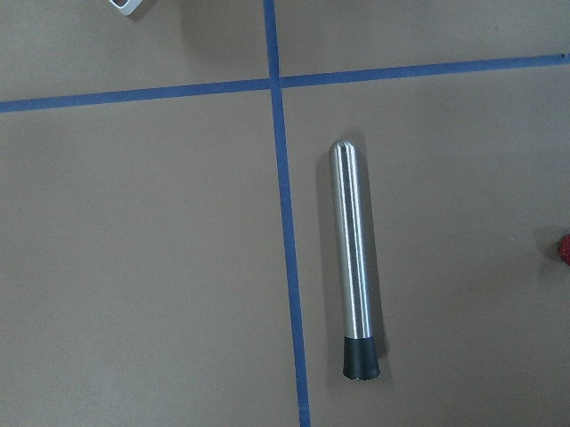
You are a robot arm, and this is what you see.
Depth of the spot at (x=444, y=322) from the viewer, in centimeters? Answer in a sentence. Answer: The spot at (x=444, y=322) is at a depth of 38.2 centimeters.
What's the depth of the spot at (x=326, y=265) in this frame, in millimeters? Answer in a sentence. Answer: From where the picture was taken, the spot at (x=326, y=265) is about 380 millimeters away.
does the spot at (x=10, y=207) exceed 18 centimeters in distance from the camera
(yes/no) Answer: yes
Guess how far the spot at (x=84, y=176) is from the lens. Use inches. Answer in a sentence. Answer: The distance from the camera to the spot at (x=84, y=176) is 14.9 inches.
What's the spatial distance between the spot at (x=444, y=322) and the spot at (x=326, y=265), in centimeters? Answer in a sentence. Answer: In the real scene, the spot at (x=444, y=322) and the spot at (x=326, y=265) are separated by 12.1 centimeters, point to point.
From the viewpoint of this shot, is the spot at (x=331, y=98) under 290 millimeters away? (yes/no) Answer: no
